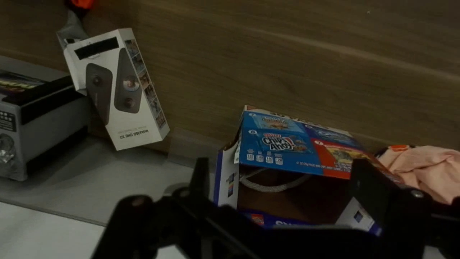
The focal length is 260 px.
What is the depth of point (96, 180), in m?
0.550
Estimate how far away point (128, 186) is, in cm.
55.6
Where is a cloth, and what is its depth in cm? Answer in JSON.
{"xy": [427, 169], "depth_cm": 59.8}
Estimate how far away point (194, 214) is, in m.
0.099
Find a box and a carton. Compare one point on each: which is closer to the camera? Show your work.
Box: pixel (281, 140), depth: about 44.3 cm
Carton: pixel (116, 94), depth: about 54.3 cm
Compare the depths: 44.3 < 54.3
Closer to the camera: box
